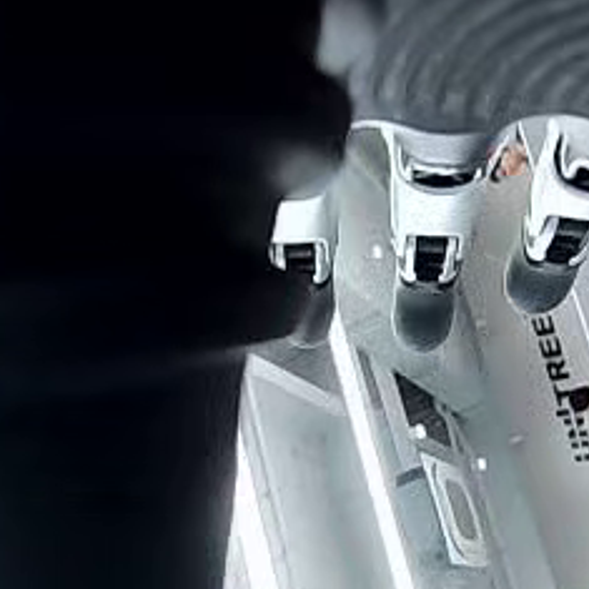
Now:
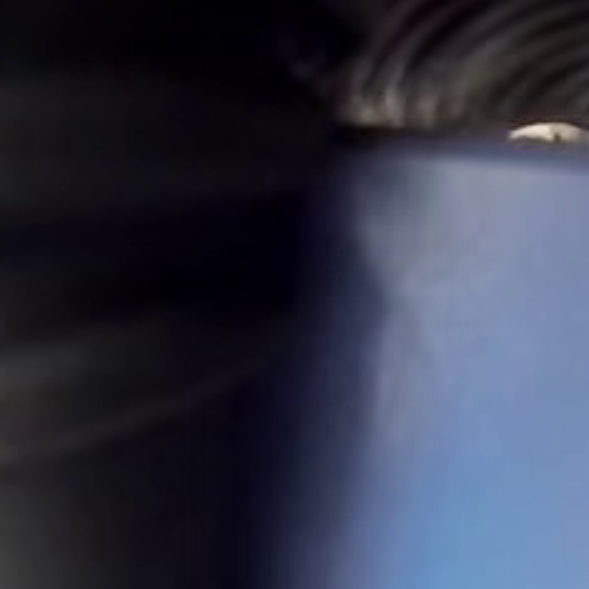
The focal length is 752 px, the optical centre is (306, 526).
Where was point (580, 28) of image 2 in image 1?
on the gripper
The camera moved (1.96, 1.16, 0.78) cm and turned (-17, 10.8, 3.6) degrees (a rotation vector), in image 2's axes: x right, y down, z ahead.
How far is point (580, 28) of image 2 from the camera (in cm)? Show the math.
Match in image 1: it moves with the camera, so can't triangulate
Depth ≈ 7.5 cm
